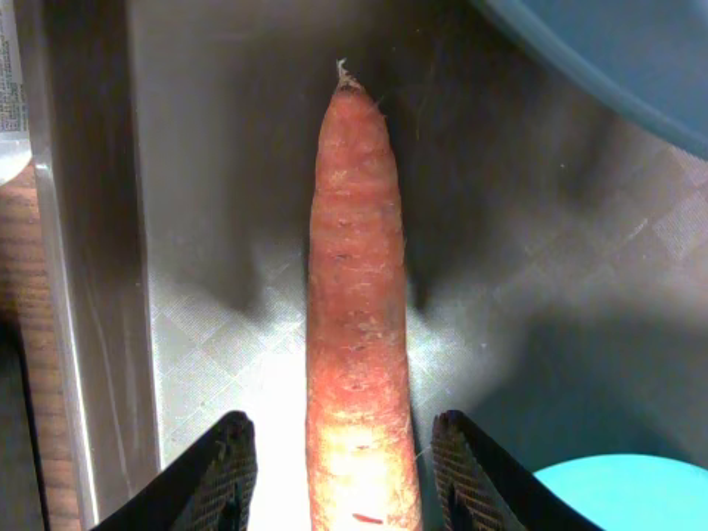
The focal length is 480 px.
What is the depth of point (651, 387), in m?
0.12
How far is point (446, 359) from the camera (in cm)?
12.1
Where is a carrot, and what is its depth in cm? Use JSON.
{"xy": [360, 449], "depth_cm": 10.0}
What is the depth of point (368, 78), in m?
0.10
